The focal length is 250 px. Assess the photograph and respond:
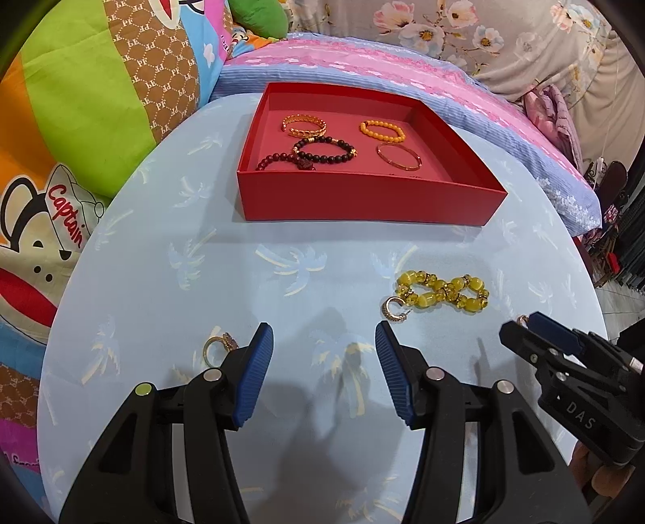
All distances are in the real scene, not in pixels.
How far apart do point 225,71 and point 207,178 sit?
1.184ft

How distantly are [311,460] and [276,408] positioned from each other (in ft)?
0.123

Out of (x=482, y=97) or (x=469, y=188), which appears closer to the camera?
(x=469, y=188)

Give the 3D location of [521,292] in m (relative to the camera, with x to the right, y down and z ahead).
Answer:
(0.197, 0.031, 0.186)

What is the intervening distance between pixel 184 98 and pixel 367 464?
1.553 feet

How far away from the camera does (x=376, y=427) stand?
120mm

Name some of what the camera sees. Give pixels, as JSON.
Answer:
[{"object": "orange bead bracelet", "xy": [382, 131]}, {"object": "thin gold bangle", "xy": [399, 157]}, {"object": "gold chain bracelet", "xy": [304, 126]}]

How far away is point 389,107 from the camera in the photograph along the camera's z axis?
326 mm

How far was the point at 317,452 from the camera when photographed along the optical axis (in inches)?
4.30

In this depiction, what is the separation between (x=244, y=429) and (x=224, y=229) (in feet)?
0.481

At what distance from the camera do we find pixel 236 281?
164 millimetres

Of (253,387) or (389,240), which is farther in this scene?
(389,240)

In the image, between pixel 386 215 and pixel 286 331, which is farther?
pixel 386 215

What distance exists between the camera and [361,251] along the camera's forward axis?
0.189 m

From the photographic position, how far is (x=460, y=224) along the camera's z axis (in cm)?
22.1

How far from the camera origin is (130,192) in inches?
7.82

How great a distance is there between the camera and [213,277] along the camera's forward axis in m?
0.163

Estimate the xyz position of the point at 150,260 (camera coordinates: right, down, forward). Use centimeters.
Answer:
(-13.6, -0.1, 16.2)
